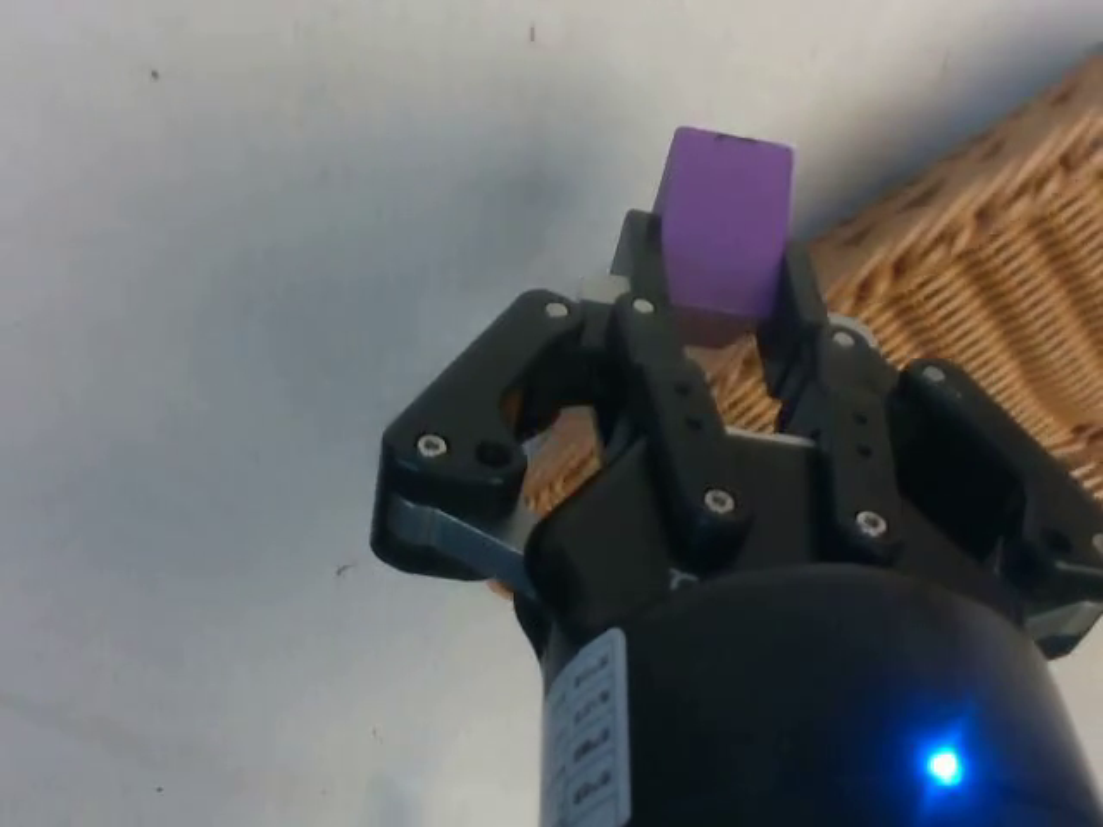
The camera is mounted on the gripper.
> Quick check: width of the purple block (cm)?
about 2.6cm
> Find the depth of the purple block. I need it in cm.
about 22.1cm
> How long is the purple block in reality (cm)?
about 4.0cm
